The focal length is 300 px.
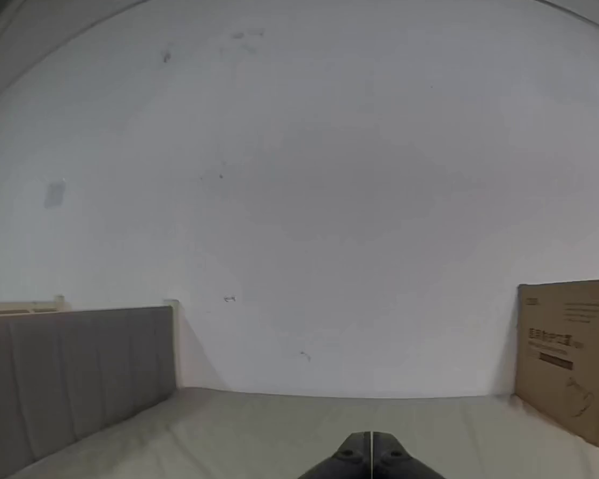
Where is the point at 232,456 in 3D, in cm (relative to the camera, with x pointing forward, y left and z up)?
(62.1, 19.8, -51.5)

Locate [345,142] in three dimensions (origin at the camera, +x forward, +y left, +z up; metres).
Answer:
(1.322, -0.186, 0.437)

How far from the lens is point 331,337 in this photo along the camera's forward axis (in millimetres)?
1170

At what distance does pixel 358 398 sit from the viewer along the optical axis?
105.5 centimetres

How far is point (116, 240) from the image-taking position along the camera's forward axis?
1.450 m

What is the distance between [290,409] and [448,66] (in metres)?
1.752

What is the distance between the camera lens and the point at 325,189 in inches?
50.89

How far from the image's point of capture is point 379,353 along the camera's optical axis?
112.0 centimetres

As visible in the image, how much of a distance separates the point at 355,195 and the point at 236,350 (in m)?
0.819

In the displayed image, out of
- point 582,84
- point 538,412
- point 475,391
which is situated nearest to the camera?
point 538,412

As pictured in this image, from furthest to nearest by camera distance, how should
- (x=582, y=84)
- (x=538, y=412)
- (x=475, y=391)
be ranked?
(x=582, y=84)
(x=475, y=391)
(x=538, y=412)

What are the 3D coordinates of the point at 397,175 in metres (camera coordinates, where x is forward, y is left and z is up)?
(1.250, -0.402, 0.285)

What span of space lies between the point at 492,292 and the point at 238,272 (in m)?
1.081

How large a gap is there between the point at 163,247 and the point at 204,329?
43.1 cm

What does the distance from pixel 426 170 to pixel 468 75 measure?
2.140 feet

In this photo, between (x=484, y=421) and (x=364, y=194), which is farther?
(x=364, y=194)

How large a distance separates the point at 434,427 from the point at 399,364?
1.233 ft

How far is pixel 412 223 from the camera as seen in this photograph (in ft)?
3.934

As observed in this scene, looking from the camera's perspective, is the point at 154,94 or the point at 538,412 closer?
the point at 538,412

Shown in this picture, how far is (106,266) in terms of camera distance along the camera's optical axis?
56.59 inches

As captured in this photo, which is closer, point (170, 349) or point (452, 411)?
point (452, 411)

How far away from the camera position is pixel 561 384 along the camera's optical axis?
65.2 cm

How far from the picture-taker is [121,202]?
4.877 feet
